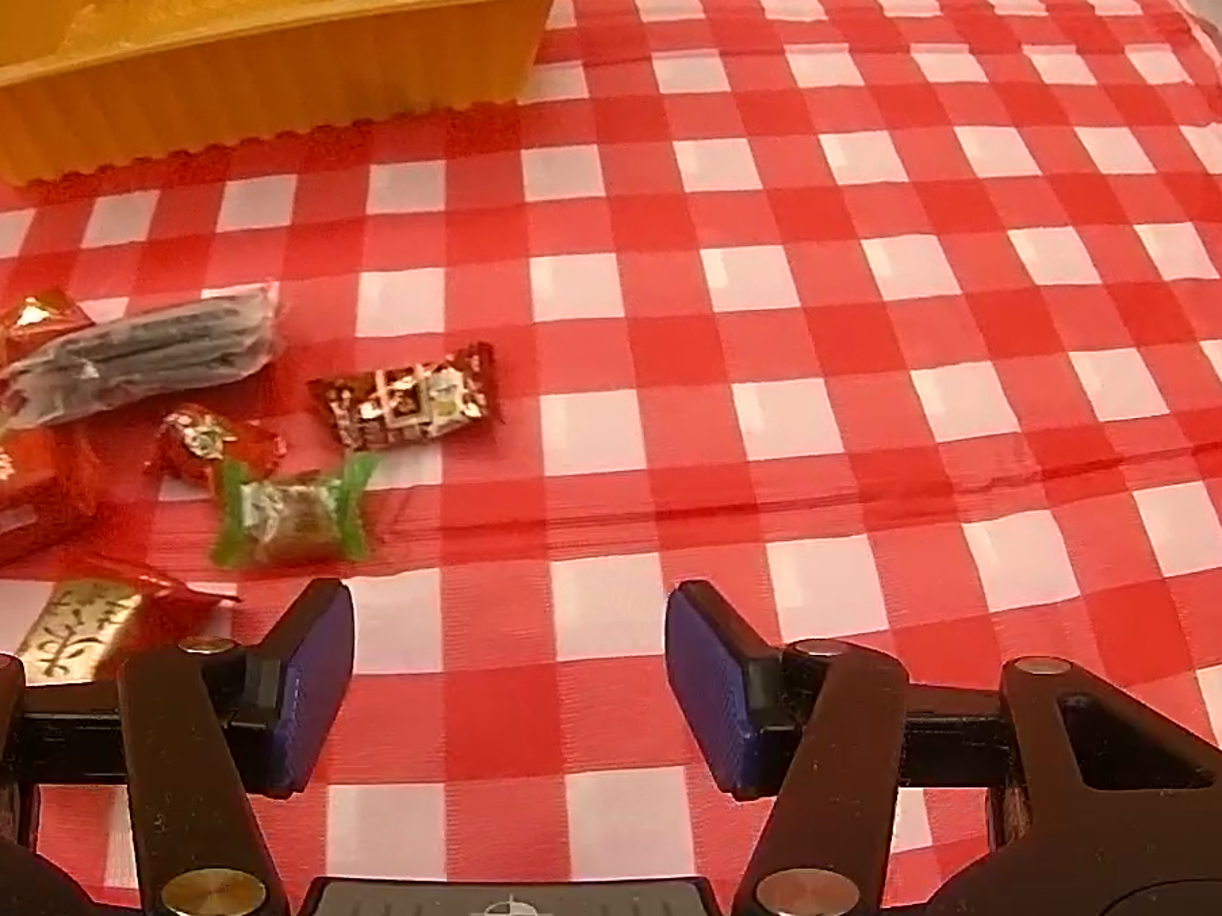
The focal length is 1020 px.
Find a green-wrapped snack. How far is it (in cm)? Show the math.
Pixel: (290, 520)
Endpoints: (293, 474), (297, 564)
Size in the image = √((297 - 293)² + (564 - 474)²) = 90 px
Real size ≈ 2.3 cm
Distance from the camera = focal length × real size / size in the image = 1020 × 2.3 / 90 = 26.1 cm
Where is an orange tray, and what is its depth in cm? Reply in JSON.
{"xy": [154, 7], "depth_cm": 47.0}
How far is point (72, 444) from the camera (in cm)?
27.3
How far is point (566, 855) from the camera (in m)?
0.206
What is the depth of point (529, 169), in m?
0.357
